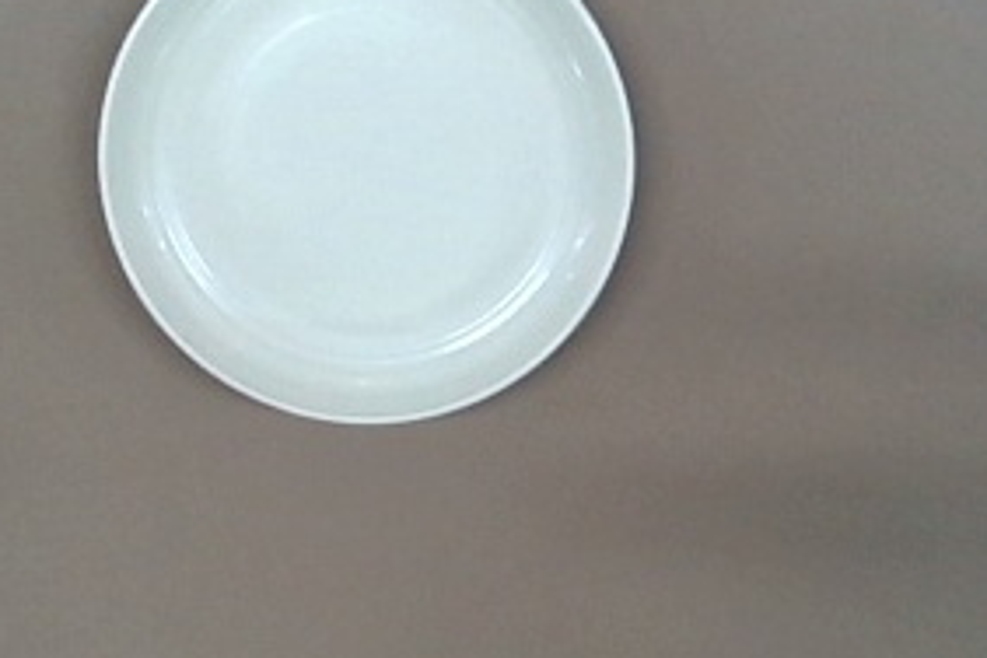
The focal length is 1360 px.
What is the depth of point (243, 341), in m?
0.530
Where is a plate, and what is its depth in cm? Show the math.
Pixel: (365, 134)
Edges: (99, 159), (631, 159)
Size in the image = 631 - 99 = 532 px
Actual size ≈ 19.7 cm
Depth = focal length × actual size / size in the image = 1360 × 19.7 / 532 = 50.4 cm
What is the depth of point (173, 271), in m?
0.523
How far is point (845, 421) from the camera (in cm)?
54.9
